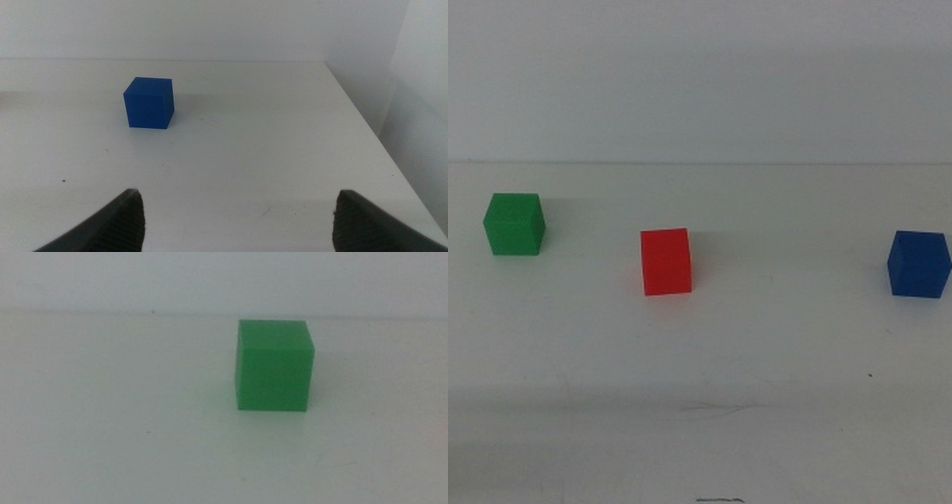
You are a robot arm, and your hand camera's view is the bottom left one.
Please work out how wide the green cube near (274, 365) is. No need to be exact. A grasp on the green cube near (274, 365) requires a jaw opening of about 2 in.
